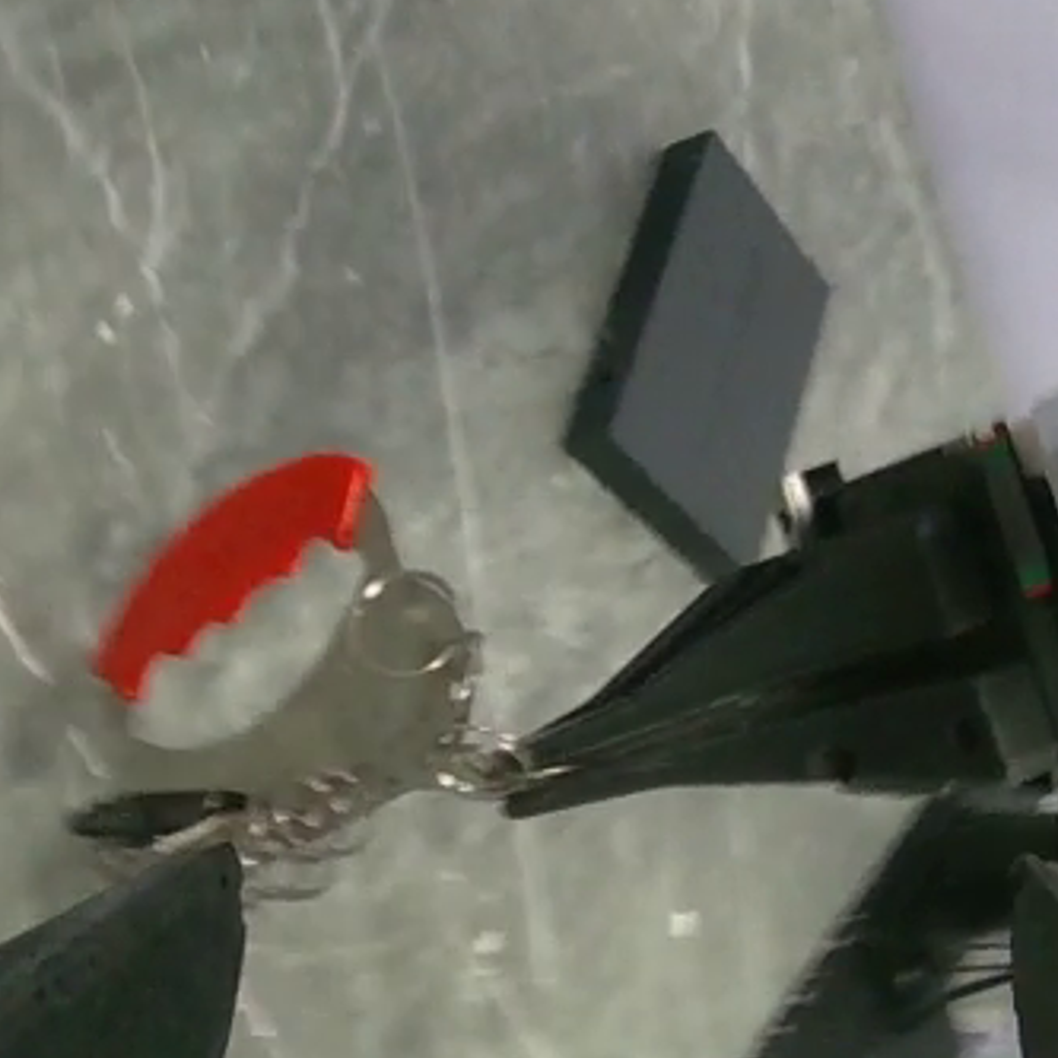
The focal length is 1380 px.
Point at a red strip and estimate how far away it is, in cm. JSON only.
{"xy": [239, 570], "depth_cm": 38.3}
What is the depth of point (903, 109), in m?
0.75
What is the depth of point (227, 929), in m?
0.14
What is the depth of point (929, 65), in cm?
77.6
